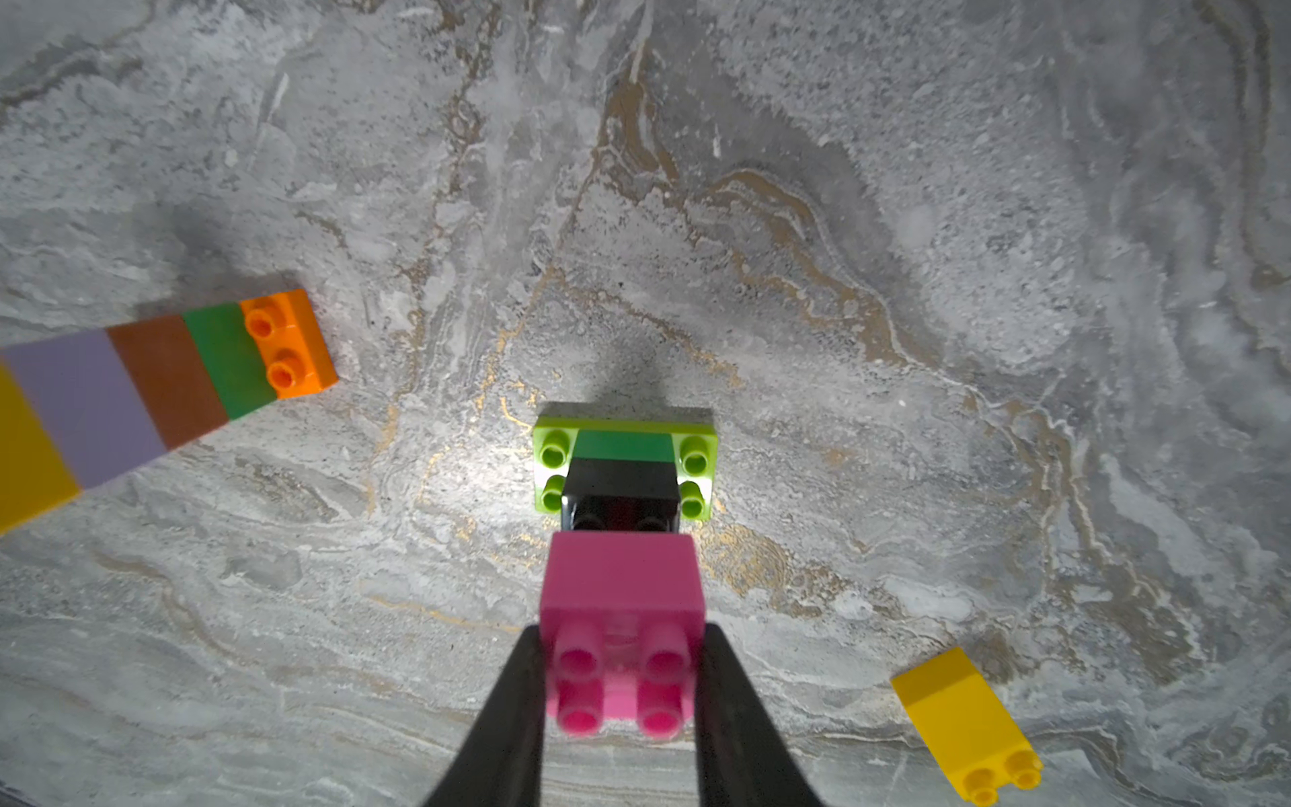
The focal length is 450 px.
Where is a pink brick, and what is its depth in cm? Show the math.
Position in the image: (620, 609)
Edges: (541, 634), (702, 636)
Size in pixels = sqrt((702 - 541)**2 + (636 - 634)**2) = 161 px
Real size ~ 2.9 cm
Distance = focal length * real size / size in pixels = 450 * 2.9 / 161 = 8.1 cm
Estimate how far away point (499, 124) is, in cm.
13.6
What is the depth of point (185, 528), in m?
0.183
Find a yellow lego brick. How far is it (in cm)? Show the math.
Position in the image: (979, 746)
Edges: (931, 753), (1003, 707)
Size in pixels = sqrt((1003 - 931)**2 + (753 - 707)**2) = 85 px
Real size ~ 3.2 cm
Distance = focal length * real size / size in pixels = 450 * 3.2 / 85 = 16.9 cm
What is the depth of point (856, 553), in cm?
17.8
